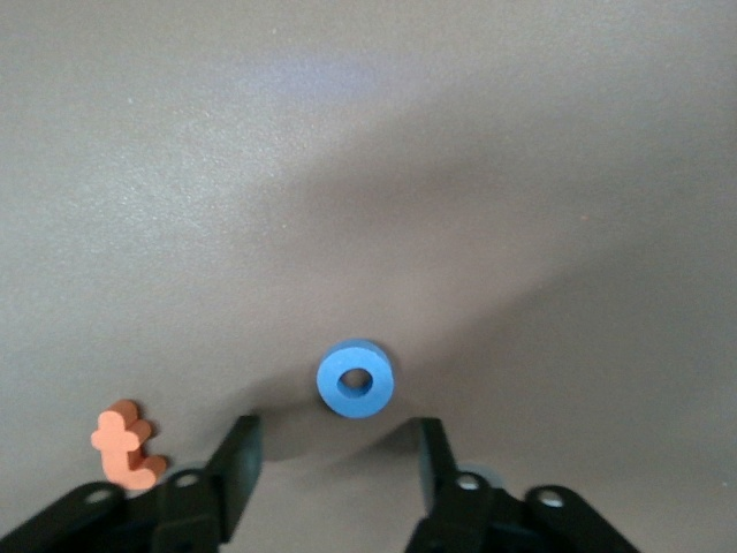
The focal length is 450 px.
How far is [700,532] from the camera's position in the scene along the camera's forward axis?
162mm

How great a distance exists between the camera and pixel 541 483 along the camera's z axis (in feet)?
0.521

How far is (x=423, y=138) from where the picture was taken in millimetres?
135

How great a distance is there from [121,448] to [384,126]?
0.137 metres

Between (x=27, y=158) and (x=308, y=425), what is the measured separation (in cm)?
12.4

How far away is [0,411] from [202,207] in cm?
10.5

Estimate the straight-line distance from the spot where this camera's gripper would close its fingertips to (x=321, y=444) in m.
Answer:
0.010

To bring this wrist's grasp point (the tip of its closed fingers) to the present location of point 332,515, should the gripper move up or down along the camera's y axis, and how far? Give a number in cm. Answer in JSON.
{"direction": "down", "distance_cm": 2.7}

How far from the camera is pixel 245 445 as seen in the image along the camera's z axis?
0.140m

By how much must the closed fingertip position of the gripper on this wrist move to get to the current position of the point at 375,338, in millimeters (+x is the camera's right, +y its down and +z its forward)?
(12, -40, -16)

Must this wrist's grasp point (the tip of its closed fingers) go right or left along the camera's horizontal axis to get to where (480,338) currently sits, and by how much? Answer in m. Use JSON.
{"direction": "right", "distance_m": 0.047}

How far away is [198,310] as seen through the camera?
14.7 centimetres

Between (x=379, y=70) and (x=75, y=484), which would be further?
(x=75, y=484)

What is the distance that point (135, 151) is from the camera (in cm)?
13.7

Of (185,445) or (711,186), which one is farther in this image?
(185,445)

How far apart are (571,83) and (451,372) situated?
9.7cm

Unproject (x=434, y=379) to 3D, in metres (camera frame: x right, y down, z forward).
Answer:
(0.021, 0.034, 0.151)

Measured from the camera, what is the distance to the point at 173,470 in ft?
0.522

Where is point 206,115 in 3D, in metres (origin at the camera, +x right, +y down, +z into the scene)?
(-0.050, -0.049, 0.134)

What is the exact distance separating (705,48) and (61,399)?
0.234 m

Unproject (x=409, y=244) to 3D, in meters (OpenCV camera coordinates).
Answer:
(0.012, -0.011, 0.142)

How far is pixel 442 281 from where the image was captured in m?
0.144

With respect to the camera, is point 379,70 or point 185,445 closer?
point 379,70

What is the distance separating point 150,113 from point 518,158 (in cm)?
11.3

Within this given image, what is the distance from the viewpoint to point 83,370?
0.498 ft
